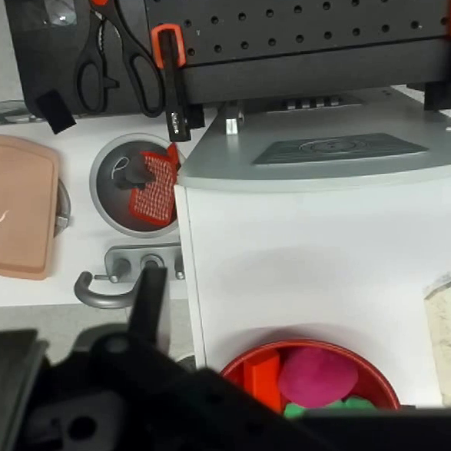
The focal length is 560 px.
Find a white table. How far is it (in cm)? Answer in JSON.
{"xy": [77, 153], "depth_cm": 85.1}
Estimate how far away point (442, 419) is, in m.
0.096
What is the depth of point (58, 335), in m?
1.477
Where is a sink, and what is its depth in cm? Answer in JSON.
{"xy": [109, 201], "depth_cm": 88.3}
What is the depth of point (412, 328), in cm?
47.5
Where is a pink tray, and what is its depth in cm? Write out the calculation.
Pixel: (9, 205)
Opposite edges: (7, 276), (13, 136)
Apparent size = sqrt((13 - 7)^2 + (276 - 136)^2) = 140 px
True size: about 22.7 cm
Depth = focal length * true size / apparent size = 560 * 22.7 / 140 = 90.8 cm
